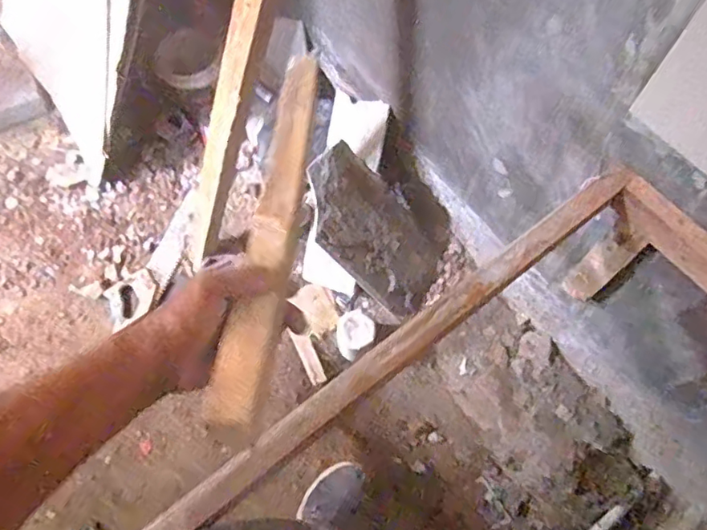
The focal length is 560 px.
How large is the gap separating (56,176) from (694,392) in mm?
1592

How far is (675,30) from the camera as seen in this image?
24.13 inches

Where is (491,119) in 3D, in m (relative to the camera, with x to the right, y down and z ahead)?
(0.256, -0.271, 1.027)

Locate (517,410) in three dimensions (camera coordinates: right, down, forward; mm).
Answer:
(393, 348, 1349)

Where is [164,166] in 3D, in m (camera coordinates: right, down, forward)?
(-0.521, -0.273, 1.551)

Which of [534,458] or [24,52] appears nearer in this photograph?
[534,458]

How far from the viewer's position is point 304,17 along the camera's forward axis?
1321 millimetres

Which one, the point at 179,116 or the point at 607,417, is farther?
the point at 179,116

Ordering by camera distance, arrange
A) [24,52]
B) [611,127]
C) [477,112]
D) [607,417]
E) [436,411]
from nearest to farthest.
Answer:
[611,127], [477,112], [607,417], [436,411], [24,52]

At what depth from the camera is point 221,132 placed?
1141 millimetres

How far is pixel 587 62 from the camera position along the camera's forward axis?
0.753m

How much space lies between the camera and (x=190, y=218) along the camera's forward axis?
1.435 meters

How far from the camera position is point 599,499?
1.335 m

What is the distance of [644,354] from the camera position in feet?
3.607

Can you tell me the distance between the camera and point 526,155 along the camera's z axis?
0.992m

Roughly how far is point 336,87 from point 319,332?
0.624 metres

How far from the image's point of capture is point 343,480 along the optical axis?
1256mm

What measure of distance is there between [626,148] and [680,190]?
92 millimetres

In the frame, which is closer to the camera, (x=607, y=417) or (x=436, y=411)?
(x=607, y=417)

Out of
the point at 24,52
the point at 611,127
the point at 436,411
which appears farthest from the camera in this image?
the point at 24,52

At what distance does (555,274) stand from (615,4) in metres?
0.565

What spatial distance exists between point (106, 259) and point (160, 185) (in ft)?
0.813

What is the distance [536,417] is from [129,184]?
1220 millimetres
